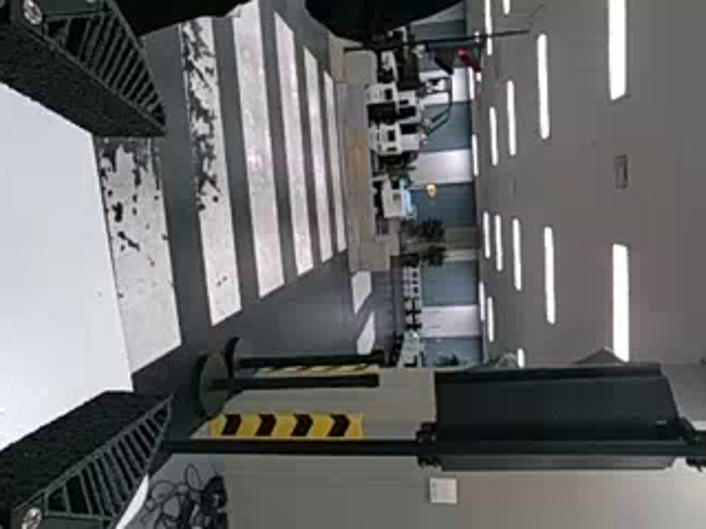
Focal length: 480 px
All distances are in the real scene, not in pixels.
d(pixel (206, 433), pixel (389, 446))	1.28 m
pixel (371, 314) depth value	8.71 m
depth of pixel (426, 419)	2.36 m
